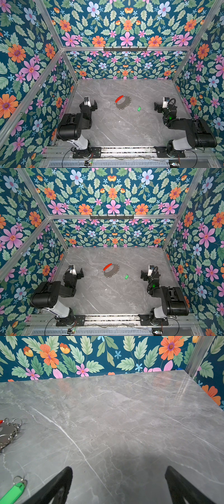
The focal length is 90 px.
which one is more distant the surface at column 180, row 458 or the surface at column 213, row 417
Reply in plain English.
Looks like the surface at column 213, row 417.
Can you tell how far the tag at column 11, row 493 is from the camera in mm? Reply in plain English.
It's about 165 mm away.
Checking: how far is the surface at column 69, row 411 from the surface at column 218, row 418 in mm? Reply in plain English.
Around 380 mm.
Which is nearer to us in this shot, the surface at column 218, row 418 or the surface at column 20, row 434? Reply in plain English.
It's the surface at column 218, row 418.
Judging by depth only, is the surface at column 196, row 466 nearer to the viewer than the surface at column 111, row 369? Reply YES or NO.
YES.
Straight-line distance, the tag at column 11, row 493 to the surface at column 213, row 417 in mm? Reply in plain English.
It's about 416 mm.
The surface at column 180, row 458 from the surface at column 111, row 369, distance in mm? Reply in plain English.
Around 397 mm, point to point.
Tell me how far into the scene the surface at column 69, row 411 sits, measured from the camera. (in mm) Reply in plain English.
I'd estimate 281 mm.
